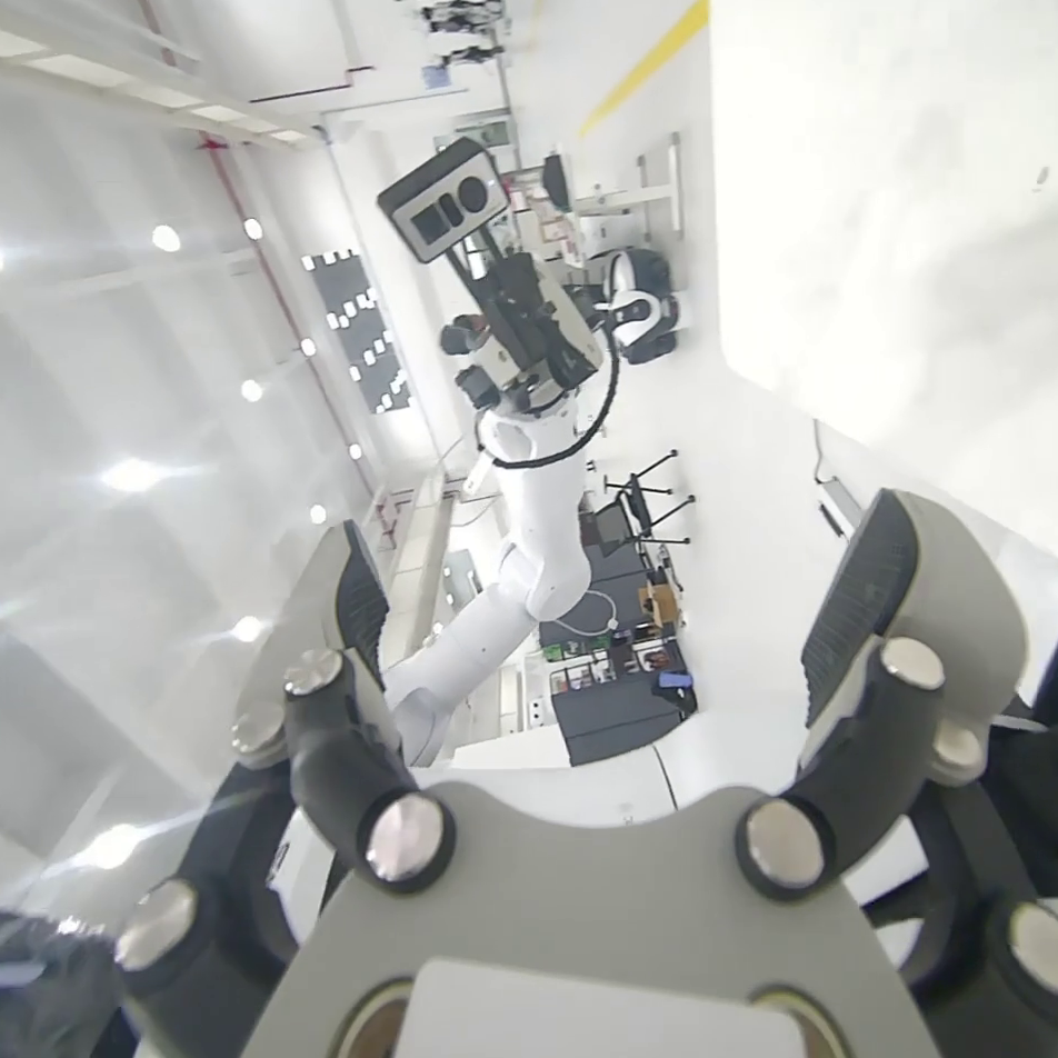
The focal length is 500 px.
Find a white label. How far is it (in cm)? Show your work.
Pixel: (490, 1038)
Endpoints: (400, 1036), (801, 1036)
Size in the image = 801 − 400 = 401 px
Actual size ≈ 3.6 cm
Depth = focal length × actual size ÷ size in the image = 500 × 3.6 ÷ 401 = 4.5 cm
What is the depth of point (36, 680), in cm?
334.3
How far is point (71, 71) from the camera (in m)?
4.280
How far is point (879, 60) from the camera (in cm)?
35.4
